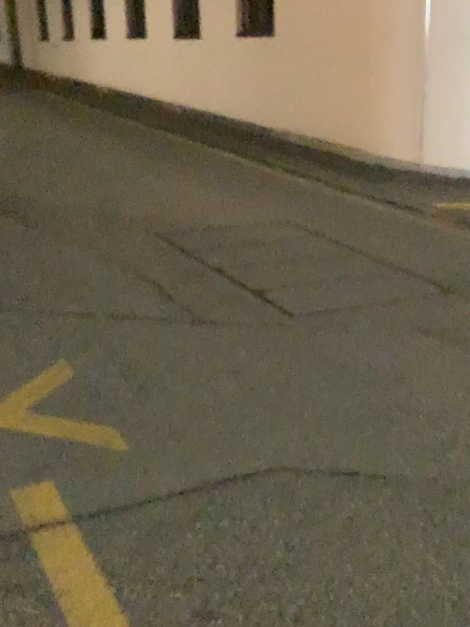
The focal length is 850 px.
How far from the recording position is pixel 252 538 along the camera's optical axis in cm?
271

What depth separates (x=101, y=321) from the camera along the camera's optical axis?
15.2 feet

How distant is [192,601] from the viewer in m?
2.40

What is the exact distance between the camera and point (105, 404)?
11.9 feet

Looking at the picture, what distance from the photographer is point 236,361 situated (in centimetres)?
413

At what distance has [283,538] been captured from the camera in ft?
8.87

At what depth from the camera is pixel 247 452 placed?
3265 mm

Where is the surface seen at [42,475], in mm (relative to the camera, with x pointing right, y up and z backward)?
(-691, -584, -3079)

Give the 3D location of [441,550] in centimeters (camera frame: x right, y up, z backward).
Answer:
(65, -75, -263)

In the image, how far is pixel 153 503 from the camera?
2922mm

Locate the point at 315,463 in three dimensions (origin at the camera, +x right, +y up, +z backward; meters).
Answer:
(0.30, -0.57, -3.18)

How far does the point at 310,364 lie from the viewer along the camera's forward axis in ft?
13.4
